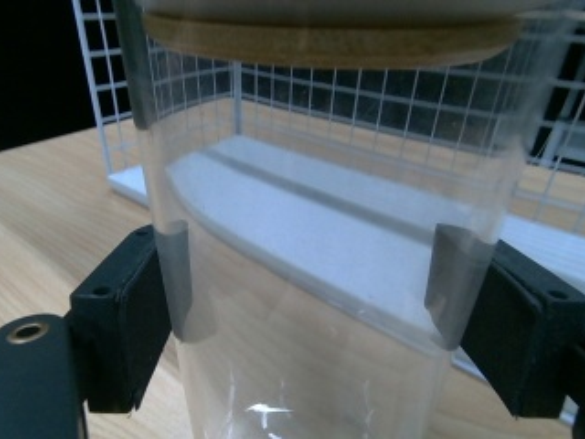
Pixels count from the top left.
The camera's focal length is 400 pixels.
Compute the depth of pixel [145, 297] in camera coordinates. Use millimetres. Roughly 76 mm.
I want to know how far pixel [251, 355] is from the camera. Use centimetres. I'd say 6.8 cm.
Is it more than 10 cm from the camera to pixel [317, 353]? No
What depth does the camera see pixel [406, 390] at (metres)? Maybe 0.072 m.
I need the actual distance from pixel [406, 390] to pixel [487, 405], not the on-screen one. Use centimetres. It comes to 14.0 cm.
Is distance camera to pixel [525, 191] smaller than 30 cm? No
